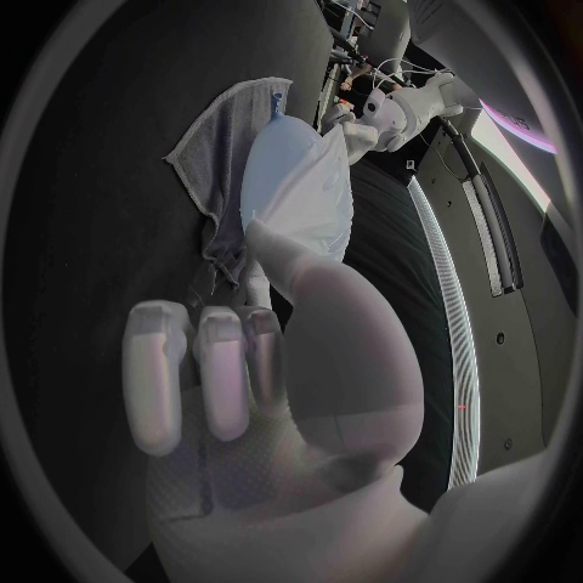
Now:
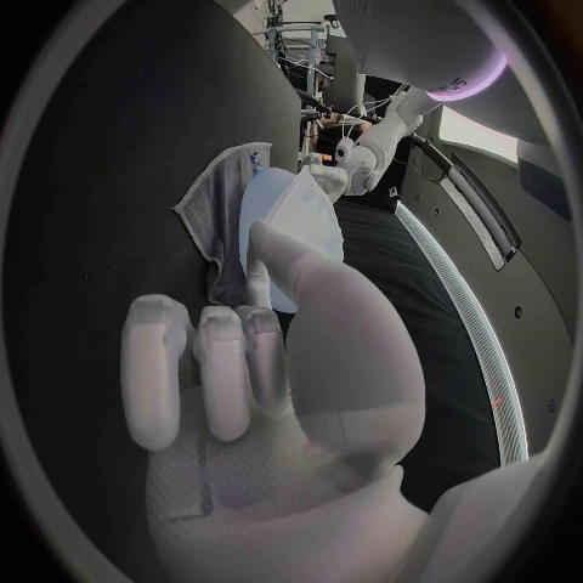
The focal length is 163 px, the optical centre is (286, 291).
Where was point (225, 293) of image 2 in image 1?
[221, 249]
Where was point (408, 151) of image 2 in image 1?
[435, 133]
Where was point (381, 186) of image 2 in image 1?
[402, 154]
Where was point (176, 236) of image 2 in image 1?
[168, 190]
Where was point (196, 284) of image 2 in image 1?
[189, 241]
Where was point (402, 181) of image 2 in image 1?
[422, 158]
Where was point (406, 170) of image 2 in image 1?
[428, 150]
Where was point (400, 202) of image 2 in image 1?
[414, 177]
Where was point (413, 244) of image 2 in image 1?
[418, 225]
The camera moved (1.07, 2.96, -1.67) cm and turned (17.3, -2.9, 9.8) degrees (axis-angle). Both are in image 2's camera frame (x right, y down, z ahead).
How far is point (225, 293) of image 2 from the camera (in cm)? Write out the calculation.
Same point in image 1: (221, 249)
Lens distortion: too large to triangulate
Depth ≈ 22.5 cm
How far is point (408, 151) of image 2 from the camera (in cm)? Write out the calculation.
Same point in image 1: (435, 133)
Lens distortion: too large to triangulate
Depth ≈ 173.6 cm
